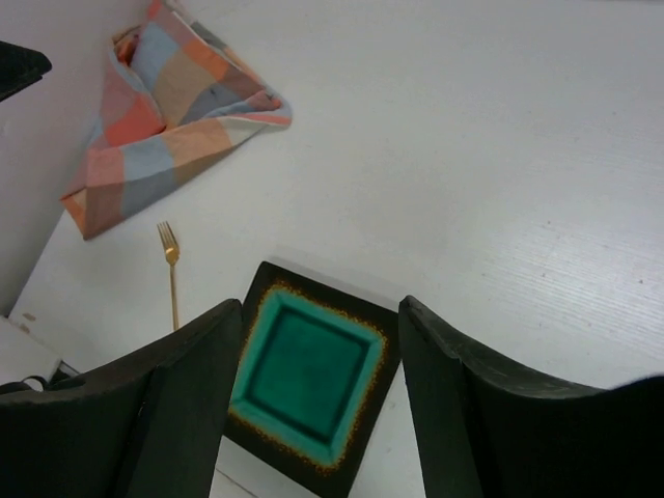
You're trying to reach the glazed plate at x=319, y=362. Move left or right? left
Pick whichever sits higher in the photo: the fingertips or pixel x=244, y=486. the fingertips
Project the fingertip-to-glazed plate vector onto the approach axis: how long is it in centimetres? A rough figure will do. 12 centimeters
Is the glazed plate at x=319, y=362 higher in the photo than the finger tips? no
